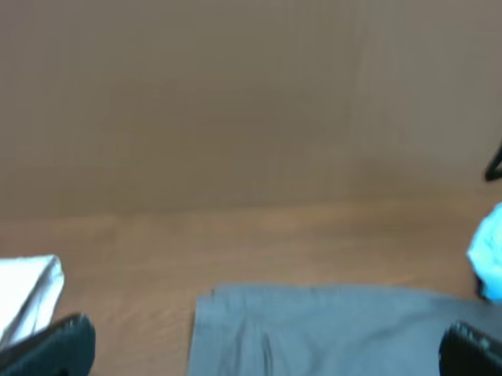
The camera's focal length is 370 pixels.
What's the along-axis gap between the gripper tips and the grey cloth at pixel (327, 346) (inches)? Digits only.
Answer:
11.1
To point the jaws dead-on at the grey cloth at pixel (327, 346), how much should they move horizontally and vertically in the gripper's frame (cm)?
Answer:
right: 7.6; down: 30.9
